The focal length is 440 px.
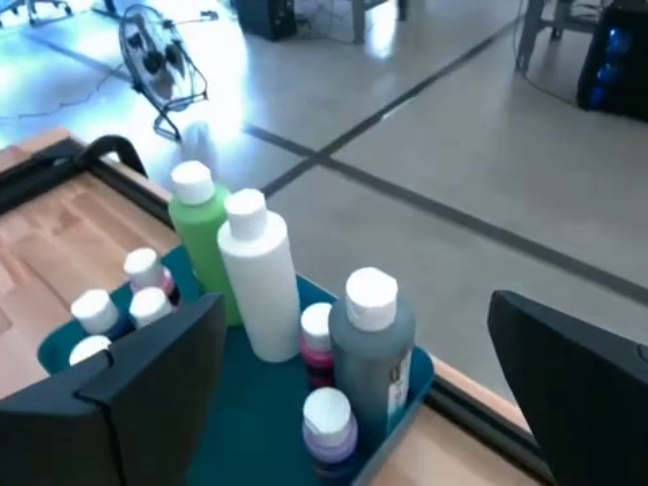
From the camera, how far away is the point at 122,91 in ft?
9.317

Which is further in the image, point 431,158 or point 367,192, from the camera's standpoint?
point 431,158

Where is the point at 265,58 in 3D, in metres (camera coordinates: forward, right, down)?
(3.038, -0.408, -1.281)

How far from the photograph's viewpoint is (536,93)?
94.46 inches

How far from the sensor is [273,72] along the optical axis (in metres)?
2.879

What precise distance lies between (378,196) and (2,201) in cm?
145.5

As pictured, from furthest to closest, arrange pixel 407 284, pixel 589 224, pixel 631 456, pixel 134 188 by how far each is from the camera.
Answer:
pixel 589 224
pixel 407 284
pixel 134 188
pixel 631 456

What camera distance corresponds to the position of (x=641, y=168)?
1875mm

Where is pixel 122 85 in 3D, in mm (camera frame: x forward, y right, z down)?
(2892, -1337, -1042)

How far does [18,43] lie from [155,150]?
8.431 ft

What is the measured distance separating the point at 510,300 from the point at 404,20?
375.6 centimetres

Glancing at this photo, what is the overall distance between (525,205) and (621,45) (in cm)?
97.7

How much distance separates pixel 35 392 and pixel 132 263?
0.305 meters

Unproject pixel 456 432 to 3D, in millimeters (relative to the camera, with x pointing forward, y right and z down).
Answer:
(333, 101, 144)

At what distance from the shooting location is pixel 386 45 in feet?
10.009

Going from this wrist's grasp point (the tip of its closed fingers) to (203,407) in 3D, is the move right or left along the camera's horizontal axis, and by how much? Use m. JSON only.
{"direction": "left", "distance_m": 0.036}

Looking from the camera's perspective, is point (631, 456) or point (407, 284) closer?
point (631, 456)

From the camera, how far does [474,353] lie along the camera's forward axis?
1.299 m

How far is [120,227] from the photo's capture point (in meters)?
0.540

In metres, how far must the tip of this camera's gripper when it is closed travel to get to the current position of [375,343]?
0.131

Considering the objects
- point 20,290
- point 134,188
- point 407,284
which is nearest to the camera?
point 20,290

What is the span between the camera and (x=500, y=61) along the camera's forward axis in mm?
2726

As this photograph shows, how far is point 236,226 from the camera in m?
0.292

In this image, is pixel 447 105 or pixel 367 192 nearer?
pixel 367 192

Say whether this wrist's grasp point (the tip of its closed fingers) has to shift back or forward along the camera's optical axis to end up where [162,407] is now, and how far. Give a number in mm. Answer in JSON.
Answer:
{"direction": "back", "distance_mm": 35}

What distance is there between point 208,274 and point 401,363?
18.8cm

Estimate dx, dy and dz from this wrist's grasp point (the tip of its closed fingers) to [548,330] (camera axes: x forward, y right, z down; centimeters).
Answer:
(-2.7, 3.1, -0.1)
